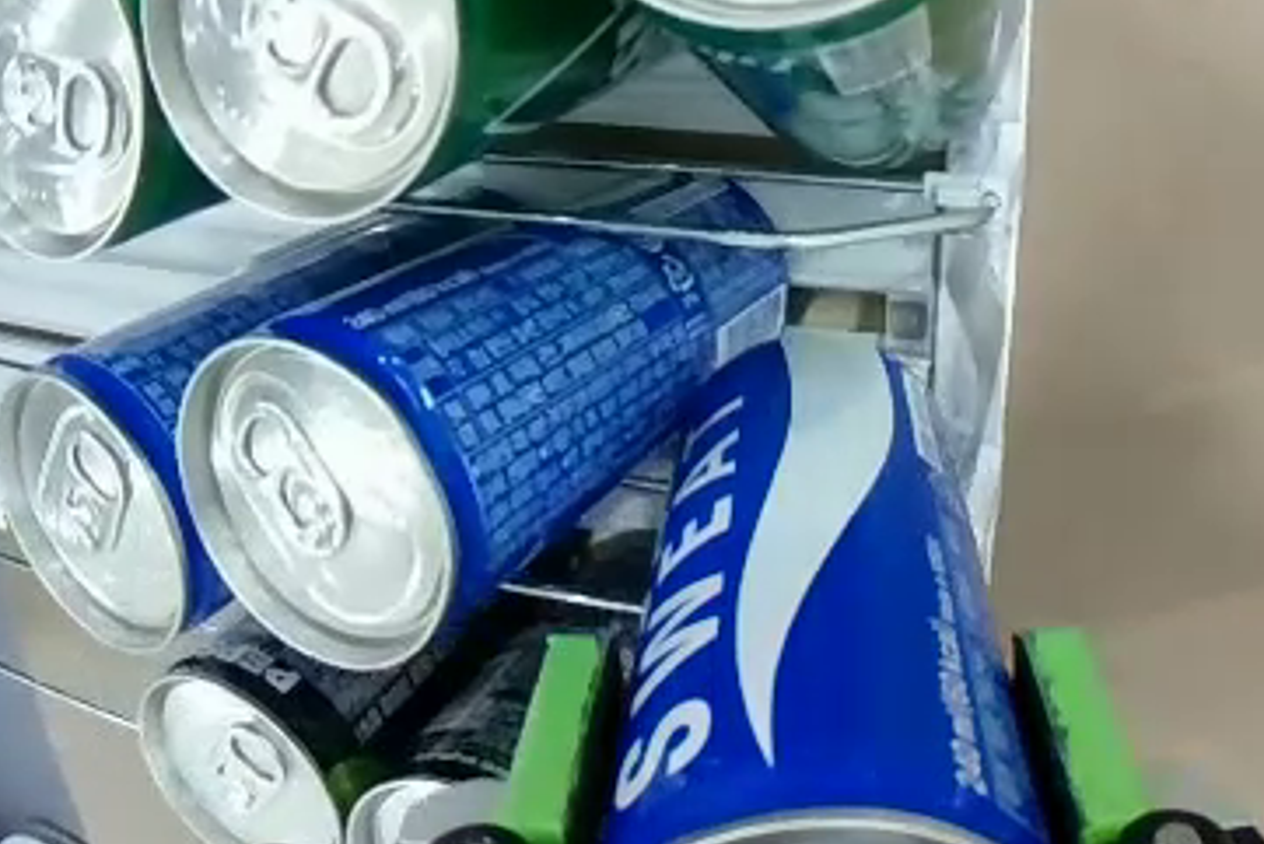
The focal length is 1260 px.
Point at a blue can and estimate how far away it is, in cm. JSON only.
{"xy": [810, 674], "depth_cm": 12.3}
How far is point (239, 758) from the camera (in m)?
0.22
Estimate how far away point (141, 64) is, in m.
0.16
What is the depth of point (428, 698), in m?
0.24
